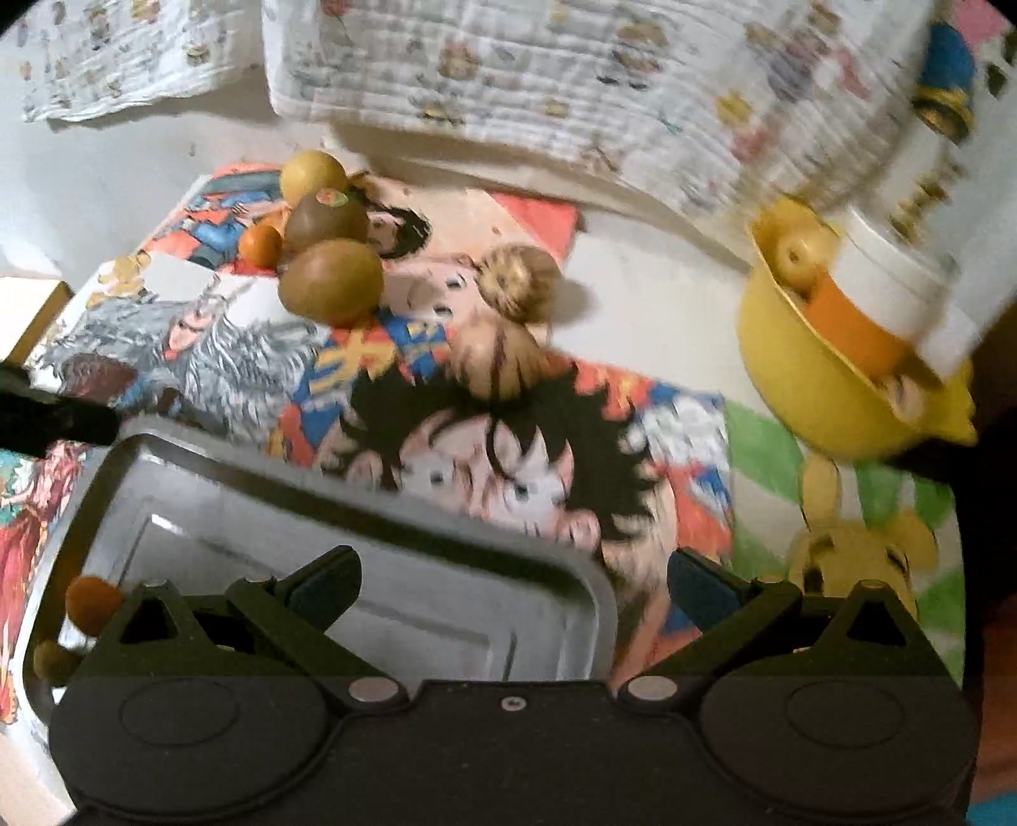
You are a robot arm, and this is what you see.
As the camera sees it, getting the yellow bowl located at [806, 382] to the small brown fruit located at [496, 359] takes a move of 19 cm to the left, 1 cm up and 0 cm back.
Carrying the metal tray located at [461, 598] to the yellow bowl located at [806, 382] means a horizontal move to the right in the frame.
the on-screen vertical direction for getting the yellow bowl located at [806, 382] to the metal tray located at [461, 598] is down
